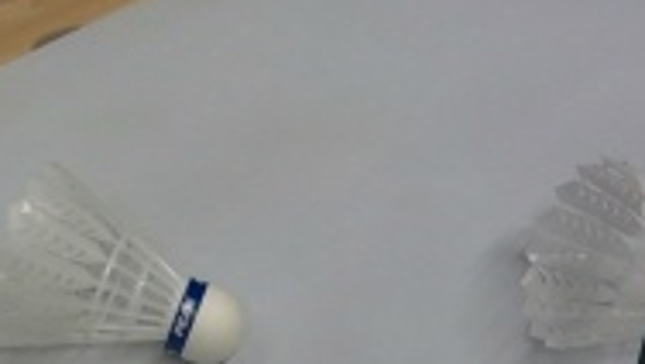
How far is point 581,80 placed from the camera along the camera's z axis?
38.3 centimetres

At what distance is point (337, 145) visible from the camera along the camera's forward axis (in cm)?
33.2

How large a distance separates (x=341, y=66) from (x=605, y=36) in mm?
139

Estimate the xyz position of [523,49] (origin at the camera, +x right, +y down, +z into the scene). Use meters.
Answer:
(0.098, -0.065, 0.401)

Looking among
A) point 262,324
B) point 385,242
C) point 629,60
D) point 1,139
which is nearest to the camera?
point 262,324

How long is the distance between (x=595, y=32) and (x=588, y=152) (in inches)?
4.01

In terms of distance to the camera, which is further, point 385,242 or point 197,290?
point 385,242

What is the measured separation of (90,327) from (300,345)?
2.79 inches

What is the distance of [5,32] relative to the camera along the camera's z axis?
16.58 inches

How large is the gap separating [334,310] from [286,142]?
95mm

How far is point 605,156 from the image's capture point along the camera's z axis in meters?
0.341

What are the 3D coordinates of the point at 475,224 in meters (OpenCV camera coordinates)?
(0.058, 0.017, 0.302)

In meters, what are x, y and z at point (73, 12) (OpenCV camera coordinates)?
(-0.151, -0.104, 0.443)

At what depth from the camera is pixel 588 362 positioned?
25.7cm

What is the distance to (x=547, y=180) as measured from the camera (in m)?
0.326

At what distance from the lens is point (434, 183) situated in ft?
1.046

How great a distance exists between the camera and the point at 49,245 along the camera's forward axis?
20.8 centimetres

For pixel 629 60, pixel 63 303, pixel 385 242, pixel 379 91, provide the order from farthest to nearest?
1. pixel 629 60
2. pixel 379 91
3. pixel 385 242
4. pixel 63 303

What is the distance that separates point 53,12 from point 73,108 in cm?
13.5

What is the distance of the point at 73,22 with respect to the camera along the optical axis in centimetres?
43.4

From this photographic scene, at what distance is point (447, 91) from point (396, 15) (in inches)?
2.79

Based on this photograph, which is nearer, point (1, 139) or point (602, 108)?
point (1, 139)
